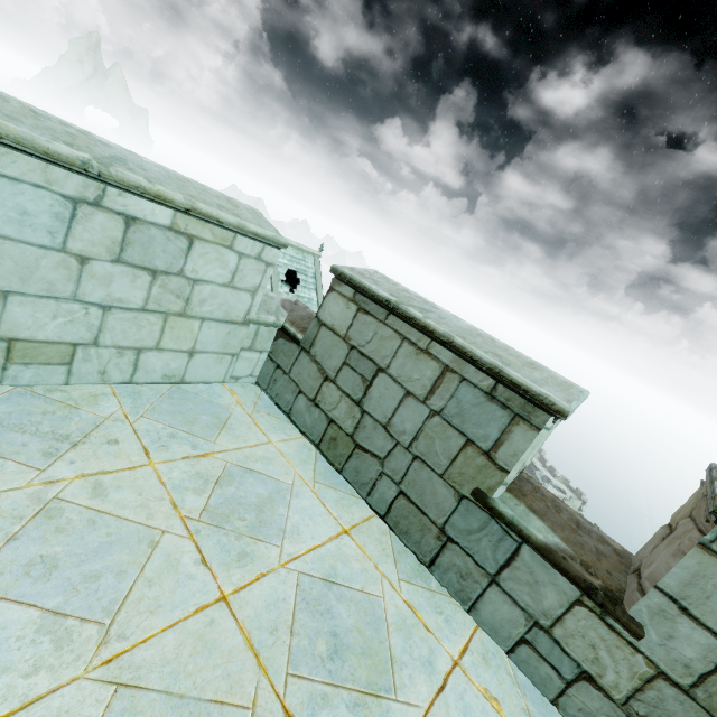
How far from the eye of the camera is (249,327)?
3.73m

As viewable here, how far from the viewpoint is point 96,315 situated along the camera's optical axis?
2676 millimetres

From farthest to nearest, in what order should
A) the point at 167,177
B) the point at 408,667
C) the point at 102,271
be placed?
the point at 167,177, the point at 102,271, the point at 408,667

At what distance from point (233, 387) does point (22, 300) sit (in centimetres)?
191

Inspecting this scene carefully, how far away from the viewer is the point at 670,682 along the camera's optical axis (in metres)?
1.96

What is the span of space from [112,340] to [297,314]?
6.41 ft

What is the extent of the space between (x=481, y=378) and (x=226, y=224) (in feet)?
7.80

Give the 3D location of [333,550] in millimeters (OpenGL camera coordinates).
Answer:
(-181, -1380, -2574)

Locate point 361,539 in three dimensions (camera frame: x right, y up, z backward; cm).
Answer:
(2, -141, -280)

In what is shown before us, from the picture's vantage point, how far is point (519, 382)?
2.46 m

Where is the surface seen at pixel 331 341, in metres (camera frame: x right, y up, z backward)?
(-0.27, 0.17, -3.55)

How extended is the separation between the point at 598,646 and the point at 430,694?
1.07m

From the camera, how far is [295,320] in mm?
4137

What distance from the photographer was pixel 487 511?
2.59m

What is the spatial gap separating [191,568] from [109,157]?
8.72ft

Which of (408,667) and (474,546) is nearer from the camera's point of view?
(408,667)

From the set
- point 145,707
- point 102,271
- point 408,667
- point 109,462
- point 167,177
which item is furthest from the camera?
point 167,177

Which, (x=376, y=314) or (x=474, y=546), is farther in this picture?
(x=376, y=314)

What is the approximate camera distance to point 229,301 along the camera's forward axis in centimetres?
339

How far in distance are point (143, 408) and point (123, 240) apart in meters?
1.33

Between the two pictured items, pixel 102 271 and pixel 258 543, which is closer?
pixel 258 543

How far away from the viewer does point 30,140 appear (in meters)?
1.96

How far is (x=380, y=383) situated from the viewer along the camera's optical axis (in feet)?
10.4
